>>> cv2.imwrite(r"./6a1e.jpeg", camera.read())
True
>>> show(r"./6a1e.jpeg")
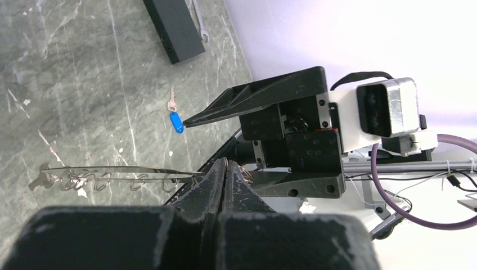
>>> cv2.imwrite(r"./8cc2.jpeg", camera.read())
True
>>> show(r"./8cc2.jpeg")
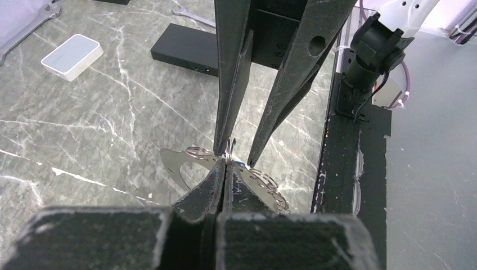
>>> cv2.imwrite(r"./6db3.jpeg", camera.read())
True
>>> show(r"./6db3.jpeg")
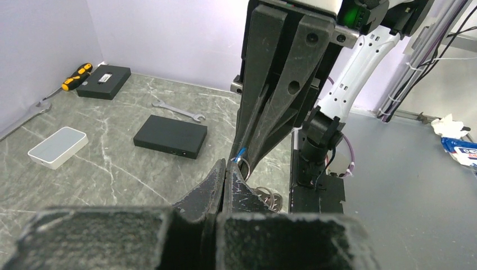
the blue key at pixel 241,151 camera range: 17.7 cm
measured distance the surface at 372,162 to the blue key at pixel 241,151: 59.4 cm
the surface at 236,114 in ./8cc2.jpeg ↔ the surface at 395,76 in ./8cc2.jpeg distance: 54.8 cm
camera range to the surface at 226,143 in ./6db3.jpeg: 64.2 cm
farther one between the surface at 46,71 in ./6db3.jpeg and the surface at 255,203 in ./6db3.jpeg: the surface at 46,71 in ./6db3.jpeg
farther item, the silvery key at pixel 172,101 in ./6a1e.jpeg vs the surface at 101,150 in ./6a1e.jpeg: the silvery key at pixel 172,101 in ./6a1e.jpeg
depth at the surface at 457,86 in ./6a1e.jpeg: 62.3 cm
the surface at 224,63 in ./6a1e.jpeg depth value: 69.1 cm
